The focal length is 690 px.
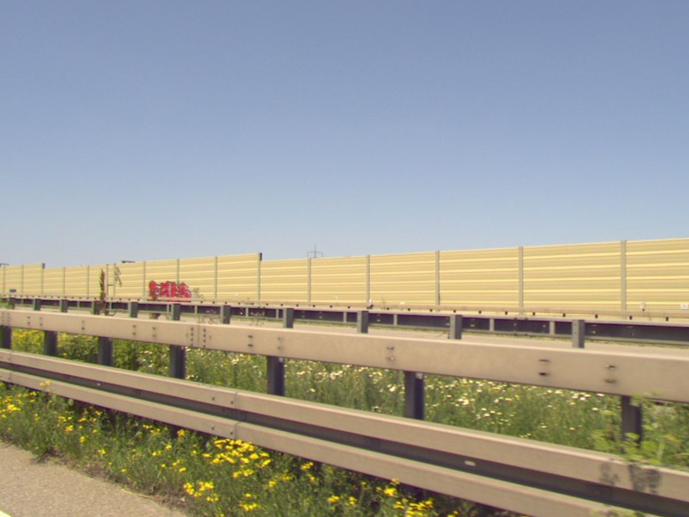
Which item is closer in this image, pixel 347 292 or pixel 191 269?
pixel 347 292

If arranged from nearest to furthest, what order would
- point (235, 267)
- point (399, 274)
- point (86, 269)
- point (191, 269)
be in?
point (399, 274) < point (235, 267) < point (191, 269) < point (86, 269)

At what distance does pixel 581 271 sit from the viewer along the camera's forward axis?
29.2m

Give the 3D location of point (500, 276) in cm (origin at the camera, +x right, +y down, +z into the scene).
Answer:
(740, 81, 3224)

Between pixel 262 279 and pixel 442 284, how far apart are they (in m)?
14.7

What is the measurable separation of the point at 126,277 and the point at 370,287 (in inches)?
1098

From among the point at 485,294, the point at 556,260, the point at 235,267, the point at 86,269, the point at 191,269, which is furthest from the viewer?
the point at 86,269

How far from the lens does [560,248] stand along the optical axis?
29968 mm

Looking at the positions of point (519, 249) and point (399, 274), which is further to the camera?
point (399, 274)

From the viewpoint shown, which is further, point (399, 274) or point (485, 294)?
point (399, 274)

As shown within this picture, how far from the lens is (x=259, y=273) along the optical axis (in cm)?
4579

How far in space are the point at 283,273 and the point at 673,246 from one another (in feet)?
80.2

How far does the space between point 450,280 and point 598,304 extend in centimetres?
801

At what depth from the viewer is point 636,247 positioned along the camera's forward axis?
89.9 feet

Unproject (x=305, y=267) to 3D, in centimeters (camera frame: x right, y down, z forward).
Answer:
(-229, 52, 4250)

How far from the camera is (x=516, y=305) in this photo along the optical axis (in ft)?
103

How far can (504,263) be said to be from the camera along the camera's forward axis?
32.0 m

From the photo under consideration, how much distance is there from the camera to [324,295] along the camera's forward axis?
4114 centimetres

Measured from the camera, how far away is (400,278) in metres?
36.8

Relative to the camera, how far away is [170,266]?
53845mm

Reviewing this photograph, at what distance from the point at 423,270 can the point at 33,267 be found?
50.8 m

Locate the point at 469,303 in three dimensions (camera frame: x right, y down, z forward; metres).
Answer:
(6.16, 2.13, 33.54)

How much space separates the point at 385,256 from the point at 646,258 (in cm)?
1448
